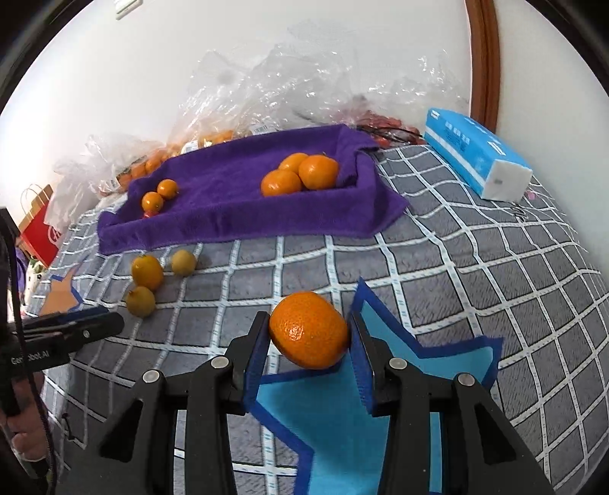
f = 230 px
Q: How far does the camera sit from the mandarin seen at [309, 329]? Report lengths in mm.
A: It's about 99 mm away.
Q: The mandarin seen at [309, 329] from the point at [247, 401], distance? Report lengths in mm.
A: Estimated: 43 mm.
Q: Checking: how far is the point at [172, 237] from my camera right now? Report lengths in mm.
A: That's 216 mm.
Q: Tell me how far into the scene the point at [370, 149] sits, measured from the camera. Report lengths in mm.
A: 272 mm.
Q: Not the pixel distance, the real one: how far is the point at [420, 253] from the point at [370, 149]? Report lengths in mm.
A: Around 176 mm.
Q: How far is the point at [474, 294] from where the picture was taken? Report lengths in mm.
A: Roughly 133 mm.
